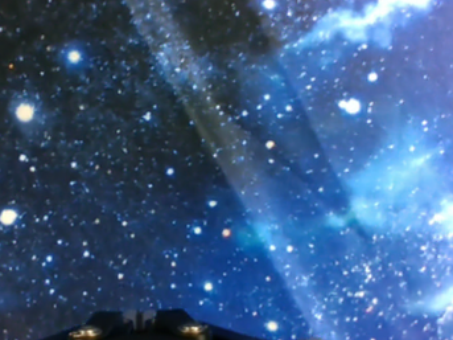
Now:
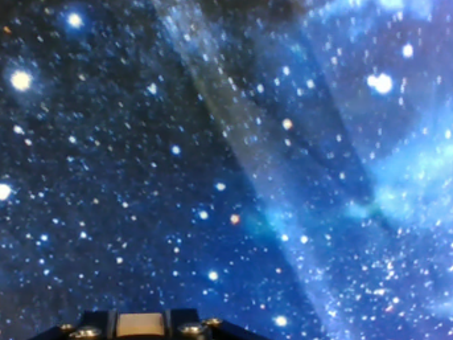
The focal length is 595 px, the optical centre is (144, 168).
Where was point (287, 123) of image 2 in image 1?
[270, 144]
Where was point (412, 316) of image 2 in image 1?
[390, 315]
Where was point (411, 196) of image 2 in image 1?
[383, 205]
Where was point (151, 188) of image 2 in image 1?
[148, 207]
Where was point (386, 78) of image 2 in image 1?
[355, 102]
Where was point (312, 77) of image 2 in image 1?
[290, 102]
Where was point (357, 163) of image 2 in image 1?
[333, 177]
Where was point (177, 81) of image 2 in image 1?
[170, 109]
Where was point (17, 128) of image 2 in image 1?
[22, 157]
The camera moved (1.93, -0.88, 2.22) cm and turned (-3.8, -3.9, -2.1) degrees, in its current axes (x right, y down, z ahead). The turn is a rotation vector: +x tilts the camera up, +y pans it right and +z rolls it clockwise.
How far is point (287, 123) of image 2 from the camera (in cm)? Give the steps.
Same point in image 1: (270, 144)
Lens distortion: small
Corrected for the turn = (270, 144) rotated by (3.8, 3.9, 2.1) degrees = (315, 109)
Disparity in x = 315 - 287 = 28 px
Pixels from centre = 315 - 144 = 171 px
Depth = (focal length * move right - pixels from centre * move ahead) / disparity = (595 * 1.93 - 171 * 2.22) / 28 = (1148.35 - 379.62) / 28 = 768.73 / 28 = 27.5 cm
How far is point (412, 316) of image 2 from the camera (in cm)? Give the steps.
Same point in image 1: (390, 315)
Lens distortion: small
Corrected for the turn = (390, 315) rotated by (3.8, 3.9, 2.1) degrees = (430, 287)
Disparity in y = 287 - 316 = -29 px
Pixels from centre = 287 - 168 = 119 px
Depth = (focal length * move down - pixels from centre * move ahead) / disparity = (595 * (-0.88) - 119 * 2.22) / (-29) = (-523.6 - 264.18) / (-29) = -787.78 / (-29) = 27.2 cm
